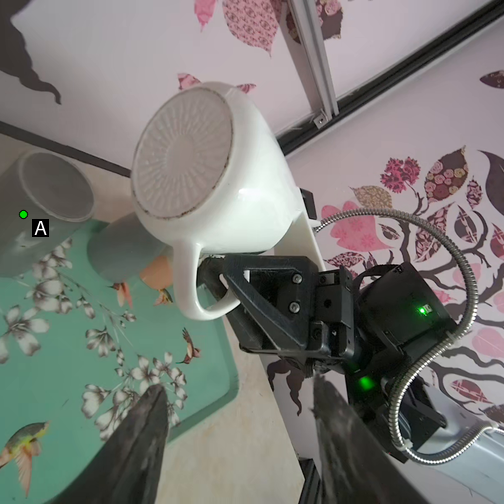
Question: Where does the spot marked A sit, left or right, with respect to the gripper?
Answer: Going by the photo, left.

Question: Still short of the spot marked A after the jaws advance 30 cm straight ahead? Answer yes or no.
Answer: No

